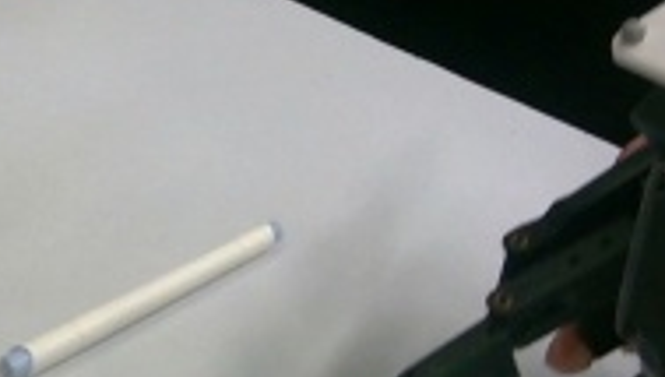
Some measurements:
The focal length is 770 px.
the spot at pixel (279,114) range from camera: 45.8 cm.
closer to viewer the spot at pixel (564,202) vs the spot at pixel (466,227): The spot at pixel (564,202).
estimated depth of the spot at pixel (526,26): 111.7 cm.
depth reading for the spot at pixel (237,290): 33.7 cm.
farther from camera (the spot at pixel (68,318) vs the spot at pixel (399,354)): The spot at pixel (399,354).
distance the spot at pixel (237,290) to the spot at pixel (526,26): 87.9 cm.
